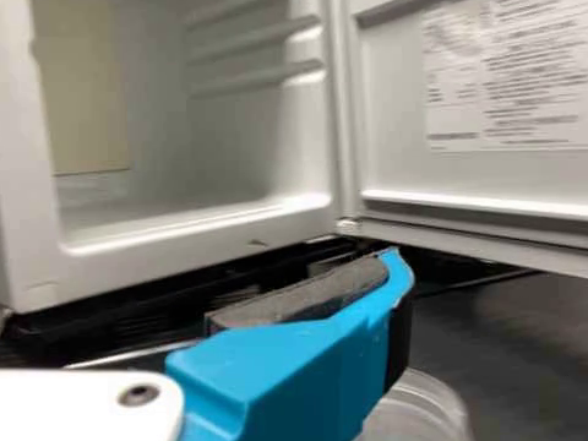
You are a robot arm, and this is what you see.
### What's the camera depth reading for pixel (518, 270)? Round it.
Somewhere near 21 inches.

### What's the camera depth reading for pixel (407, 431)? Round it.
Somewhere near 10 inches.

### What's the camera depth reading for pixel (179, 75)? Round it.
Somewhere near 30 inches.

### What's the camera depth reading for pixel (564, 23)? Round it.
Somewhere near 13 inches.

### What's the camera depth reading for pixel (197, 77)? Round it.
Somewhere near 30 inches.

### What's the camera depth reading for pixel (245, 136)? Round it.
Somewhere near 27 inches.

